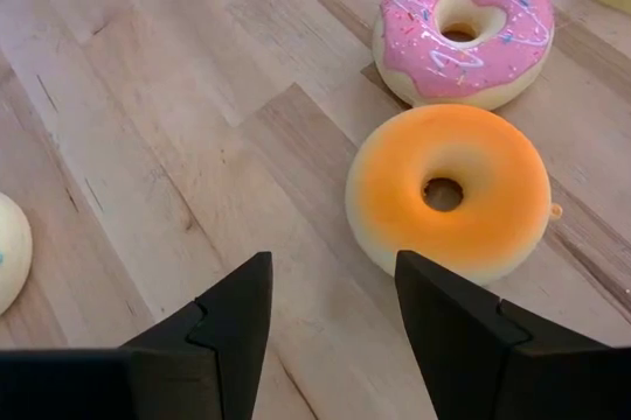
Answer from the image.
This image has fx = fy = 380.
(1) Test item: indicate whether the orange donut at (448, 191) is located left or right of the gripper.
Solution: right
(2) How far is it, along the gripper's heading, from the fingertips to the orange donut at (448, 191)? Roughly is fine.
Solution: about 7 cm
